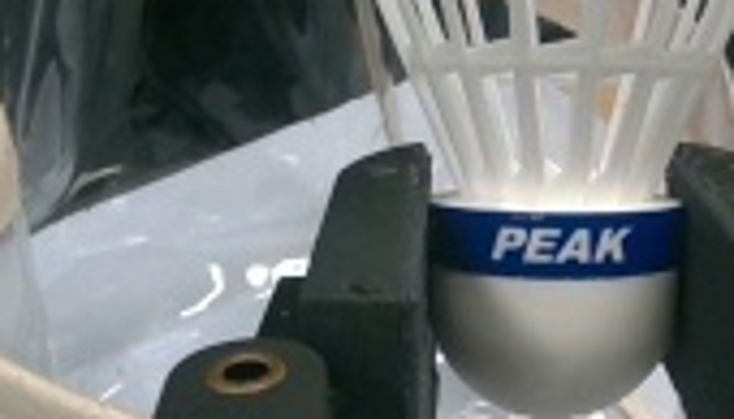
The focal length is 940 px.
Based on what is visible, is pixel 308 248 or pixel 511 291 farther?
pixel 308 248

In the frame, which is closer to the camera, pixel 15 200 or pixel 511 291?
pixel 511 291

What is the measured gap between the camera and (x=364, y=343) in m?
0.076

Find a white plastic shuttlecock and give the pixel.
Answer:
(563,6)

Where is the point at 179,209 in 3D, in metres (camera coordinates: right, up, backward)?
(-0.089, -0.001, -0.471)

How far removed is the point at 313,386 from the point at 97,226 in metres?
0.416

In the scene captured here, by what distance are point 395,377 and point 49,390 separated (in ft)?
0.185

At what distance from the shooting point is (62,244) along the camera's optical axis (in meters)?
0.460

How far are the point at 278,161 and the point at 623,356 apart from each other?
407 millimetres

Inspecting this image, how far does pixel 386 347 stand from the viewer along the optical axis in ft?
0.249

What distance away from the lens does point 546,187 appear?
0.096 metres

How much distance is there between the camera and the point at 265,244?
0.446 meters

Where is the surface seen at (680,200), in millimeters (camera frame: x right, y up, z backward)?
(33, 1, -96)

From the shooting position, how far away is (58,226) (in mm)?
467

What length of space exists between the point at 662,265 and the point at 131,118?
311 mm

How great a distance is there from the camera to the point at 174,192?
0.484 m

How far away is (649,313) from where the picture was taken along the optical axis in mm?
94
